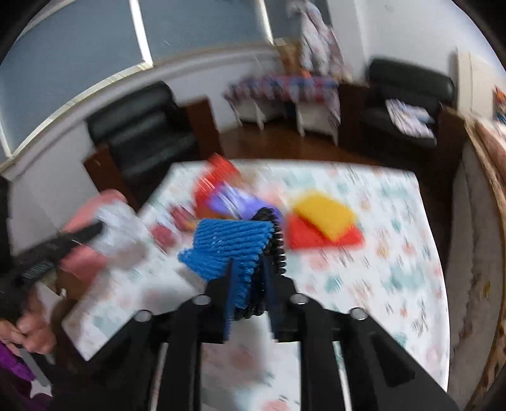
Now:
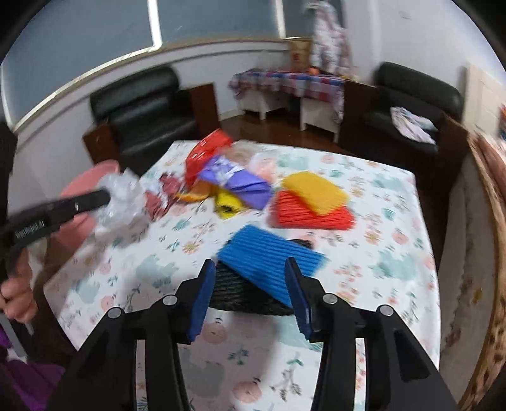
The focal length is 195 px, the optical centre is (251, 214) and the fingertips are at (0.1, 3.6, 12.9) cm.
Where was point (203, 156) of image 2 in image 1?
[208, 184]
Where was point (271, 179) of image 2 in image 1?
[279, 201]
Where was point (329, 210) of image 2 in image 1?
[339, 229]
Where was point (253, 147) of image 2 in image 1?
[257, 169]
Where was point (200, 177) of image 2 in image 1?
[208, 206]
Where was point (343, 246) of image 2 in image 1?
[355, 265]
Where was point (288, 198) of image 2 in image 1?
[298, 220]
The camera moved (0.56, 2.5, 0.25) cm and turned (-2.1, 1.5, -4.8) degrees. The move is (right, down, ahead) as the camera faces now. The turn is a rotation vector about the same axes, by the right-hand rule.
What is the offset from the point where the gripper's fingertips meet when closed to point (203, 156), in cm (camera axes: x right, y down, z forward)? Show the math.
Match in image 1: (208, 184)
Lens distortion: too large to triangulate
Depth ≈ 24.6 cm
Right of the camera ≈ -6.4 cm
Down from the camera ≈ -7.8 cm
Offset = (right, down, depth) − fingertips = (-6.4, -7.8, 24.6) − (0.1, 3.6, 12.9) = (-6.5, -11.4, 11.7) cm
Between the fingers? no
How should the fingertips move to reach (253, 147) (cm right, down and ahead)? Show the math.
Match in image 1: (257, 169)
Lens distortion: too large to triangulate
Depth ≈ 31.5 cm
Right of the camera ≈ 0.4 cm
Down from the camera ≈ -11.4 cm
Offset = (right, down, depth) − fingertips = (0.4, -11.4, 31.5) − (0.1, 3.6, 12.9) = (0.3, -15.0, 18.6) cm
Between the fingers? no
